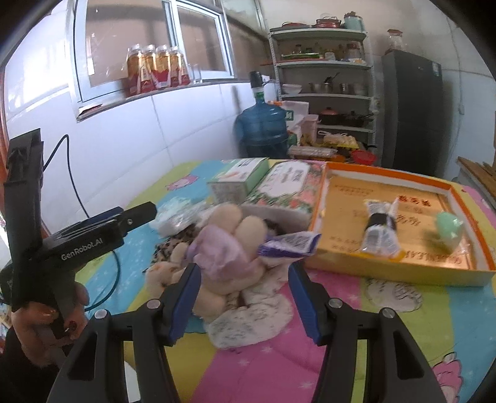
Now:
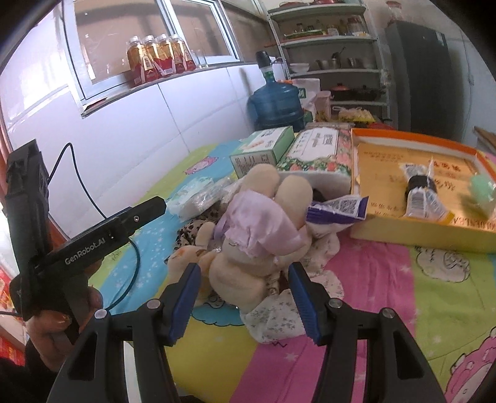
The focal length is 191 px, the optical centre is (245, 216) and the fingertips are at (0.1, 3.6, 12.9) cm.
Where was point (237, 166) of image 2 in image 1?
[213, 192]
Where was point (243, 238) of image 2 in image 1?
[208, 264]
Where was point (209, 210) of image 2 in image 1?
[185, 231]
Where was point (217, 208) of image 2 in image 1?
[192, 229]
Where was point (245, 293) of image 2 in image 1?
[208, 306]
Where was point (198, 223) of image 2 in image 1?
[174, 242]
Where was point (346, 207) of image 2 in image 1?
[299, 242]
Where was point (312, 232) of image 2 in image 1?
[264, 264]
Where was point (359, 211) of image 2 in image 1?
[310, 247]
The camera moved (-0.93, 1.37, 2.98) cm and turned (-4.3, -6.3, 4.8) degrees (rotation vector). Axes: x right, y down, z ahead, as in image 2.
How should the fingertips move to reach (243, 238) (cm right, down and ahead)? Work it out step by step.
In image 1: (208, 264)
Lens distortion: too large to triangulate
Estimated depth ≈ 11.7 cm
Right of the camera = (x - centre x) * depth / focal length = (243 - 245) * 11.7 / 191 = -0.1 cm
Down from the camera = (y - centre y) * depth / focal length = (238 - 216) * 11.7 / 191 = 1.3 cm
From the fingertips = (right, down, depth) - fingertips = (-0.1, 1.3, 11.7) - (0.1, 3.6, 12.9) = (-0.2, -2.3, -1.2) cm
Is that point where the fingertips would close? no
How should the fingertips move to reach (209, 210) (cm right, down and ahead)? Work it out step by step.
In image 1: (185, 231)
Lens distortion: too large to triangulate
Estimated depth ≈ 22.4 cm
Right of the camera = (x - centre x) * depth / focal length = (209 - 245) * 22.4 / 191 = -4.2 cm
Down from the camera = (y - centre y) * depth / focal length = (210 - 216) * 22.4 / 191 = -0.7 cm
From the fingertips = (right, down, depth) - fingertips = (-4.2, -0.7, 22.4) - (0.1, 3.6, 12.9) = (-4.3, -4.3, 9.5) cm
Is that point where the fingertips would close? no
